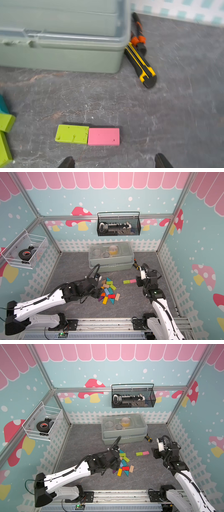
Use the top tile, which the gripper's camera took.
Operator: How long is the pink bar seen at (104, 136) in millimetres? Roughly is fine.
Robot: 61 millimetres
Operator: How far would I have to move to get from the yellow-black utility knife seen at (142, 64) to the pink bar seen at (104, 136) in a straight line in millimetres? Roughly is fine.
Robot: 189 millimetres
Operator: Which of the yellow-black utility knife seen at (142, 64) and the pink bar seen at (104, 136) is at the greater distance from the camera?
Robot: The yellow-black utility knife
